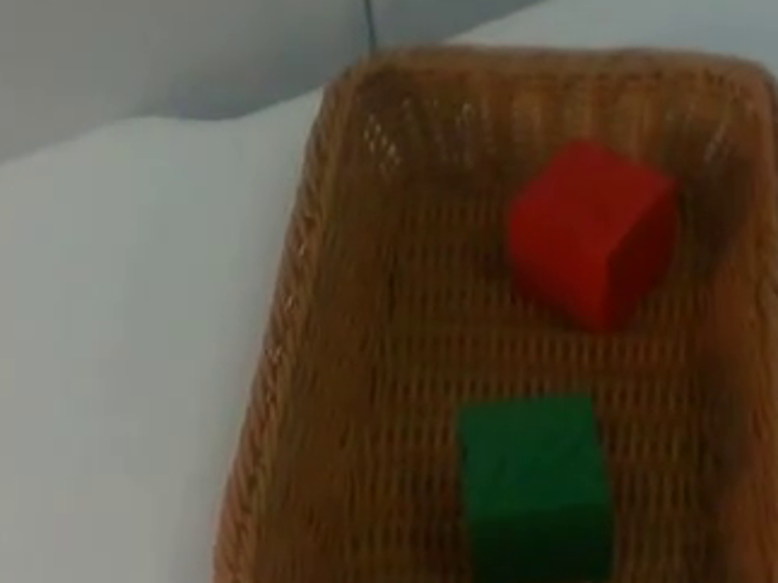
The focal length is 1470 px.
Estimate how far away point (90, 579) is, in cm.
55.6
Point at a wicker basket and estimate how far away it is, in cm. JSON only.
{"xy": [398, 321], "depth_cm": 61.1}
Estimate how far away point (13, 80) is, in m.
0.670
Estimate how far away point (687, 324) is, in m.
0.604
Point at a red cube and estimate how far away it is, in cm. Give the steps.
Pixel: (591, 225)
Endpoints: (549, 304), (631, 162)
Span in the image = √((631 − 549)² + (304 − 162)²) = 164 px
Actual span ≈ 6.5 cm
Depth = focal length × actual span / span in the image = 1470 × 6.5 / 164 = 58.3 cm
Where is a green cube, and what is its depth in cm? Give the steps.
Pixel: (533, 461)
Endpoints: (464, 500), (608, 484)
Span in the image = √((608 − 464)² + (500 − 484)²) = 145 px
Actual span ≈ 4.8 cm
Depth = focal length × actual span / span in the image = 1470 × 4.8 / 145 = 48.7 cm
